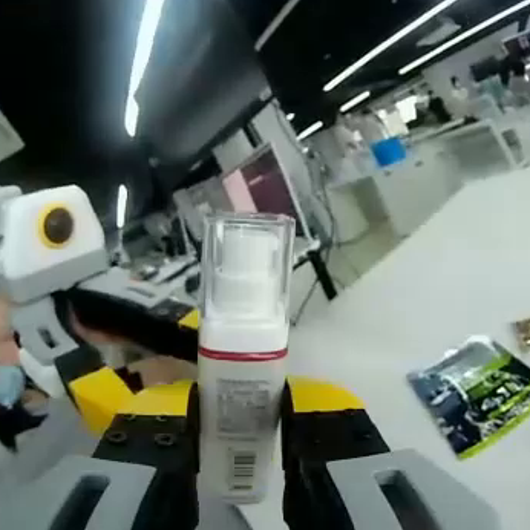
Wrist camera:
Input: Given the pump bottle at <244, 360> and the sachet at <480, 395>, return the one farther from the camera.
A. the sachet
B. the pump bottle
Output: A
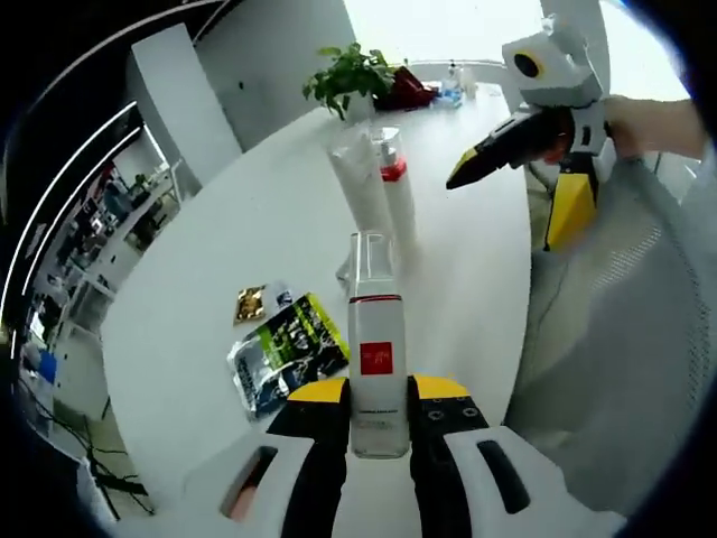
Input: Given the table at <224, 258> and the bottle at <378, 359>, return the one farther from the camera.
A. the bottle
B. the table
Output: B
